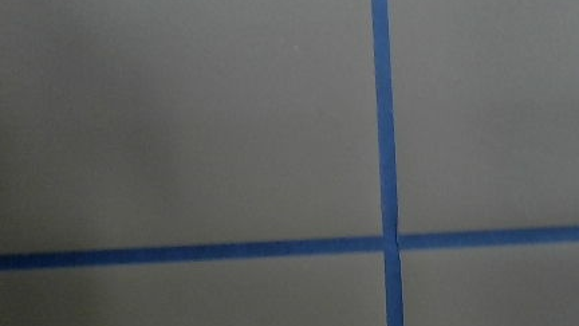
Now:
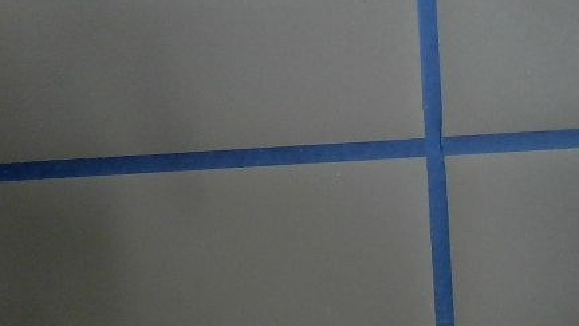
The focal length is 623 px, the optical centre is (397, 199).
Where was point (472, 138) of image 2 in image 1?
[424, 236]
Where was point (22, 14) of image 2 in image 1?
[32, 123]
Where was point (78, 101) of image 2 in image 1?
[78, 200]
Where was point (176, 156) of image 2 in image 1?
[163, 249]
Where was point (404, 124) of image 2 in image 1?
[364, 223]
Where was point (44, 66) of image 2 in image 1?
[50, 169]
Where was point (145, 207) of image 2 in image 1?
[134, 294]
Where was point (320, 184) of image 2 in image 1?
[290, 275]
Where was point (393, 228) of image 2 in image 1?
[354, 315]
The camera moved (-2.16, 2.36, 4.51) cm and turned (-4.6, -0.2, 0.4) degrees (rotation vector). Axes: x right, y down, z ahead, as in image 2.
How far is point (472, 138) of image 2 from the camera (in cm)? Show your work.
In image 1: (424, 236)
Lens distortion: small
Without the rotation = (424, 236) rotated by (4.6, 0.2, -0.4) degrees = (426, 186)
Shift in y = 186 - 138 = 48 px
Pixels from centre = 186 - 199 = -13 px
Depth = (focal length * move down - pixels from centre * move ahead) / shift = (623 * 2.36 - (-13) * 4.51) / 48 = (1470.28 - (-58.63)) / 48 = 1528.91 / 48 = 31.9 cm
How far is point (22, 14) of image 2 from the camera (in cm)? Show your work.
In image 1: (32, 123)
Lens distortion: small
Without the rotation = (32, 123) rotated by (4.6, 0.2, -0.4) degrees = (29, 74)
Shift in y = 74 - 14 = 60 px
Pixels from centre = 74 - 199 = -125 px
Depth = (focal length * move down - pixels from centre * move ahead) / shift = (623 * 2.36 - (-125) * 4.51) / 60 = (1470.28 - (-563.75)) / 60 = 2034.03 / 60 = 33.9 cm
